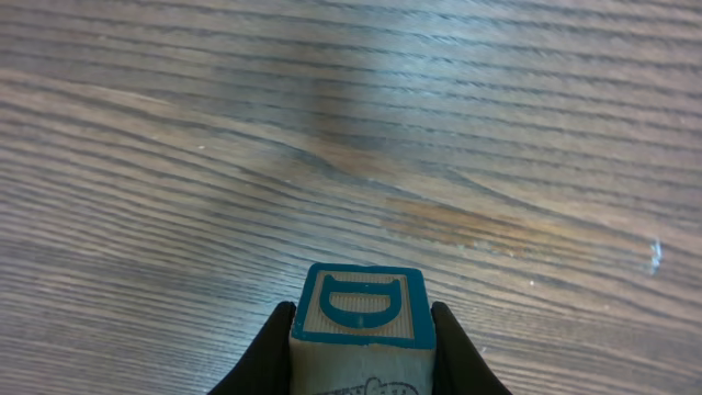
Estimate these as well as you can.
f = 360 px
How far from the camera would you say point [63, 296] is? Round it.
16 centimetres
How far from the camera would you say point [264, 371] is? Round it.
6 centimetres
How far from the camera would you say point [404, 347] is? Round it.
7 centimetres
